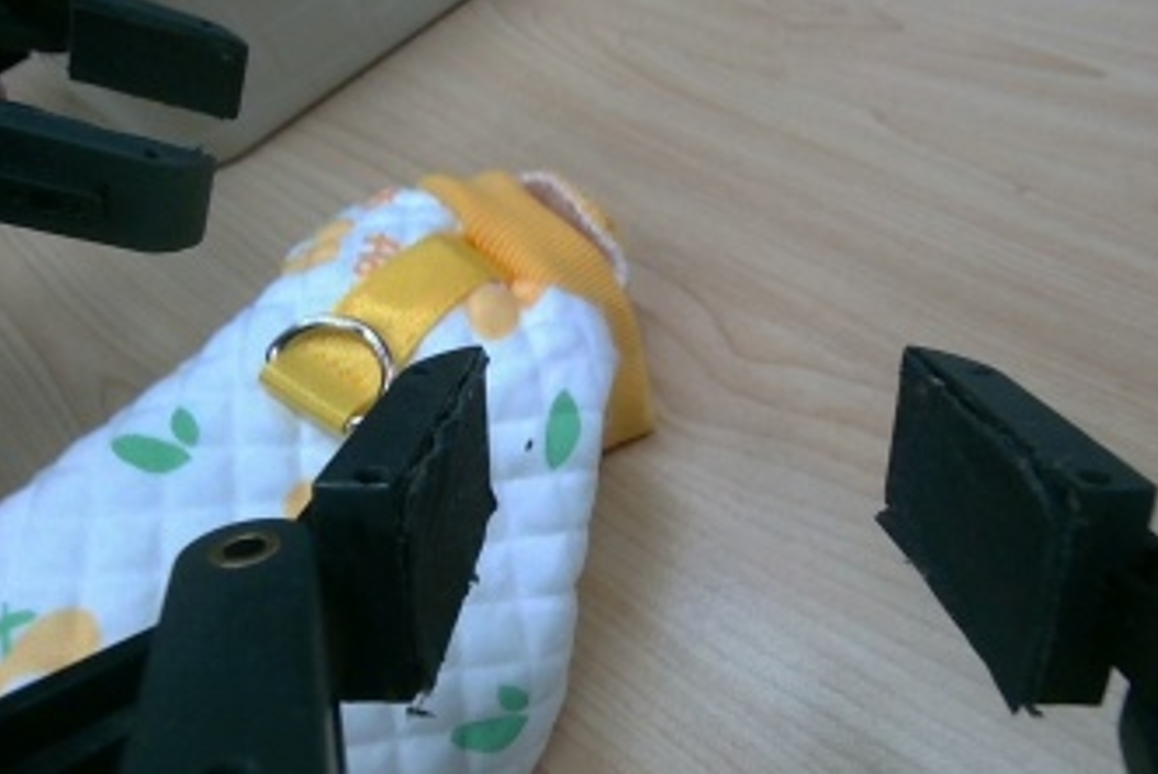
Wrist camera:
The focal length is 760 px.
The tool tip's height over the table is 7.8cm.
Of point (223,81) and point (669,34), point (223,81) is higher.
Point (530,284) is 5.8cm above the table.
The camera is 17.2cm above the table.
